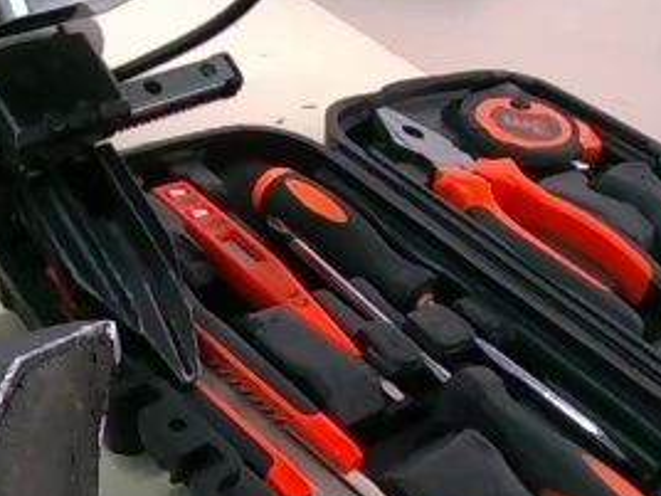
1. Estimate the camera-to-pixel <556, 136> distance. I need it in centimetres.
Pixel <556, 136> sits about 43.3cm away.
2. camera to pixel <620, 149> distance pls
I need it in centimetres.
Close to 45.5cm.
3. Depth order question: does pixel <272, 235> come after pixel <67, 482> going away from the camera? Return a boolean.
True
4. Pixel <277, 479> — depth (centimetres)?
The depth is 24.6cm.
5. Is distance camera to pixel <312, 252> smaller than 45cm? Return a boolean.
True
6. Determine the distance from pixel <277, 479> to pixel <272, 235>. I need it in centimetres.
Approximately 12.4cm.
